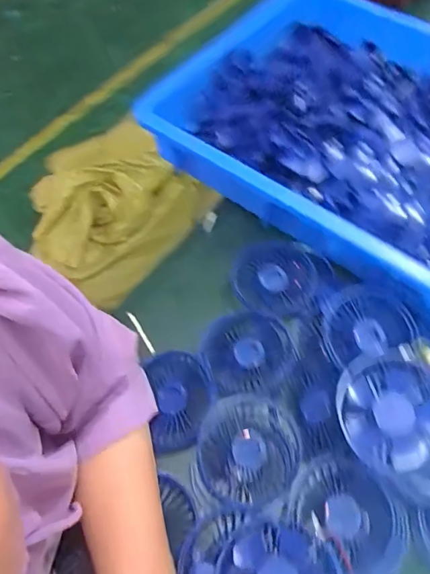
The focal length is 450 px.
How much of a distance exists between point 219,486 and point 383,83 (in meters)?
0.521

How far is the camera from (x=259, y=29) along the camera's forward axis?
59.2cm

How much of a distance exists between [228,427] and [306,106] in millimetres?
373

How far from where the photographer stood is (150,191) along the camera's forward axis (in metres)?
1.137

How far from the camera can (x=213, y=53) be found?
57.9cm

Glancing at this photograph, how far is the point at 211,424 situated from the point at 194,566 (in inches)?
4.28

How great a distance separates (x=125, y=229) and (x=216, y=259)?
26.53 inches

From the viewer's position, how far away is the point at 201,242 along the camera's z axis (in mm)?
539

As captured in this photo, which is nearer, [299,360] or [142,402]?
[142,402]

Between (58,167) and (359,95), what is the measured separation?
32.81 inches

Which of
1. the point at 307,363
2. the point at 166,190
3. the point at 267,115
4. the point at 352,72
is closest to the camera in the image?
the point at 307,363

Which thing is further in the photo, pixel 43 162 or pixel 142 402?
pixel 43 162

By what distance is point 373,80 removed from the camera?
1.889ft

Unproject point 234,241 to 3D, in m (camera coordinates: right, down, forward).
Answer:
(0.023, -0.053, 0.522)

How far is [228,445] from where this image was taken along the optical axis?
15.28 inches

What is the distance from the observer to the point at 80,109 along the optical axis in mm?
1389

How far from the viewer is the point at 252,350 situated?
18.28 inches

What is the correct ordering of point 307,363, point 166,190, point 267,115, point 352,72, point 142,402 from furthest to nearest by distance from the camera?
point 166,190 → point 352,72 → point 267,115 → point 307,363 → point 142,402

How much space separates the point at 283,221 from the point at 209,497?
0.285 metres

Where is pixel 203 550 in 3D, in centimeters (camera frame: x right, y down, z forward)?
(-0.9, 20.0, 33.9)

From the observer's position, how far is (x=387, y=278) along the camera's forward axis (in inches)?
17.21

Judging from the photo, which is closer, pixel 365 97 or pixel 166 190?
pixel 365 97

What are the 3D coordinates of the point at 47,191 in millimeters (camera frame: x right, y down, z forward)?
(-422, -239, 1125)
